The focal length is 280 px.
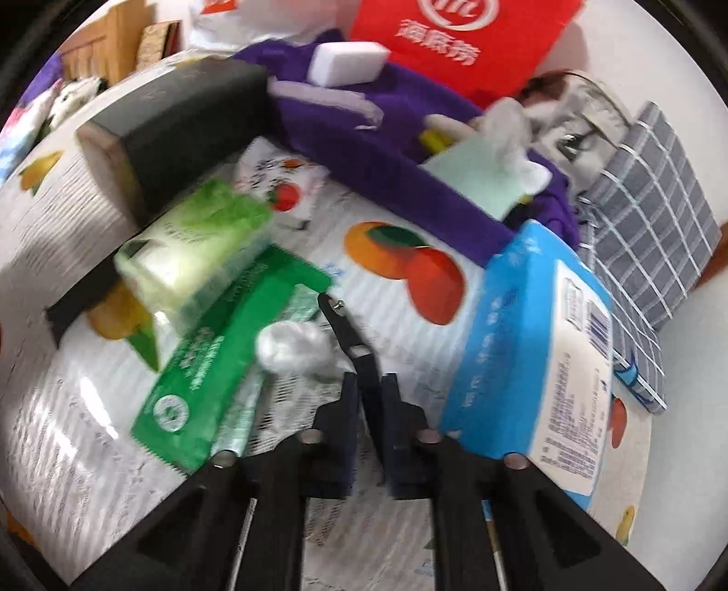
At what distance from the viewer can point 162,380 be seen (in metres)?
0.102

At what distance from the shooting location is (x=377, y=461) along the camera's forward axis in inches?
4.63

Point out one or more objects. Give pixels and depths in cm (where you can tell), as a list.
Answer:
- blue tissue box (534,337): 10.3 cm
- fruit-print tablecloth (89,456)
- dark book (181,117): 10.7 cm
- mint cloth (479,181): 17.9 cm
- black strap-like clip (346,328): 12.7 cm
- green-white pack (190,254): 10.5 cm

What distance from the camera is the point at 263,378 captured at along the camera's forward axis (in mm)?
118

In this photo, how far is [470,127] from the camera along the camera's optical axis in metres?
0.182

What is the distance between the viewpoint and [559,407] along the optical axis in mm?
91

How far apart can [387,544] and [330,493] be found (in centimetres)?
8.2

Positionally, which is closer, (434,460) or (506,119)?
(434,460)

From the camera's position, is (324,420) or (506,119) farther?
(506,119)

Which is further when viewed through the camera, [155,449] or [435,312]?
[435,312]

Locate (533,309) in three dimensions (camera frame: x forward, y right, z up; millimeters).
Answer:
(111, 75, -5)

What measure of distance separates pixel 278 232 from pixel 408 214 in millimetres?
85

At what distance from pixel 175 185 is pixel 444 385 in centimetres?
19.9

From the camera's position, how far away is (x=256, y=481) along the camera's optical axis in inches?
2.45

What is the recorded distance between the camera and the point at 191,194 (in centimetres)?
12.7

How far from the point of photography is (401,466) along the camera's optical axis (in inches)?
2.68

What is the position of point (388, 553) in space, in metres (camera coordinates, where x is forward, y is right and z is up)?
(0.095, 0.011, -0.126)

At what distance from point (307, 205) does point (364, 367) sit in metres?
0.104
